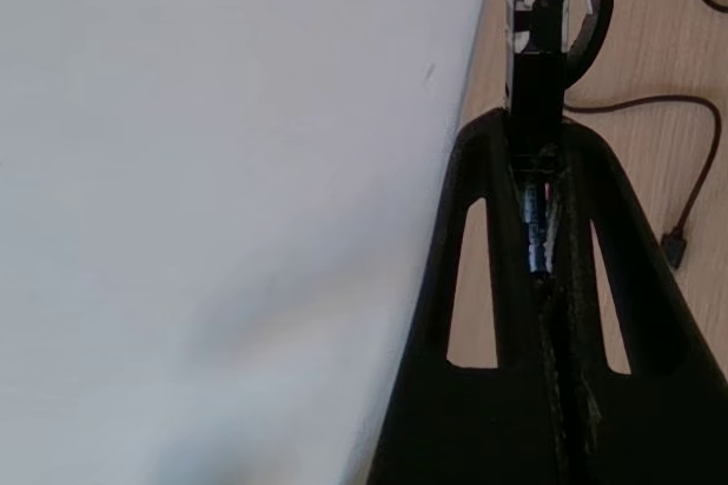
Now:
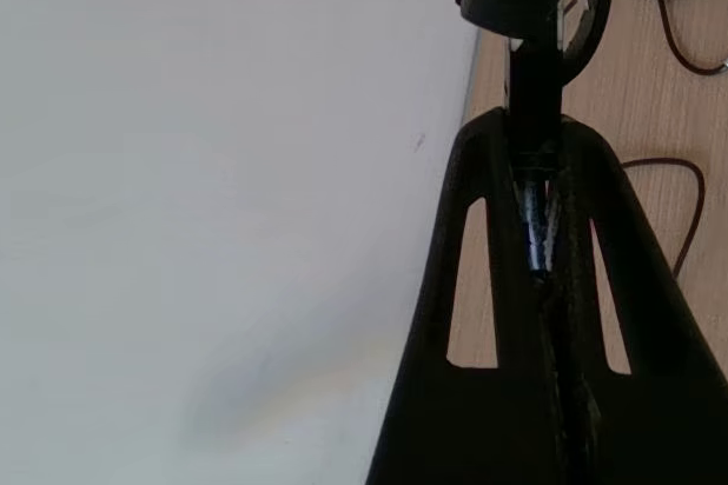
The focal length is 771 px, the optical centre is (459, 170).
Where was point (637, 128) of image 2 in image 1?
[653, 66]
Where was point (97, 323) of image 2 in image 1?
[105, 239]
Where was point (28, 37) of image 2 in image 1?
out of view
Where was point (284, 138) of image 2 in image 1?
[295, 60]
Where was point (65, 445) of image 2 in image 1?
[73, 358]
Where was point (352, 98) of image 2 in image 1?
[364, 23]
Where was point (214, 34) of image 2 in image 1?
out of view
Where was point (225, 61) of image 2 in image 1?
out of view
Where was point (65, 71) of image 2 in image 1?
out of view
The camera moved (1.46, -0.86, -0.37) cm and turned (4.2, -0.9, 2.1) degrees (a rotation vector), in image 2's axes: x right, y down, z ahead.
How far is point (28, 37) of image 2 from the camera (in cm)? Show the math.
Same point in image 1: out of view, so can't triangulate
Estimated depth ≈ 38.5 cm
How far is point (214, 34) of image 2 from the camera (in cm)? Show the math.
Same point in image 1: out of view, so can't triangulate
Estimated depth ≈ 44.7 cm
